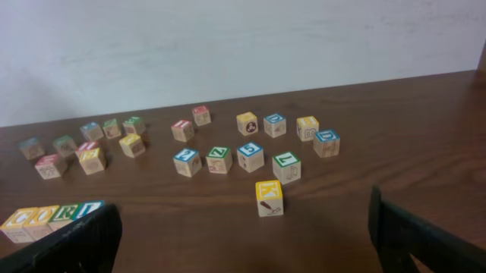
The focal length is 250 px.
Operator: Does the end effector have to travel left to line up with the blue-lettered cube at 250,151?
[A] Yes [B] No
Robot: [B] No
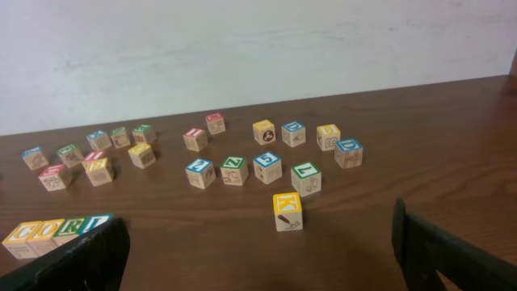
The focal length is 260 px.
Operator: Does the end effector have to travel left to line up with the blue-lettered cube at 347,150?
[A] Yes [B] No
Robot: [B] No
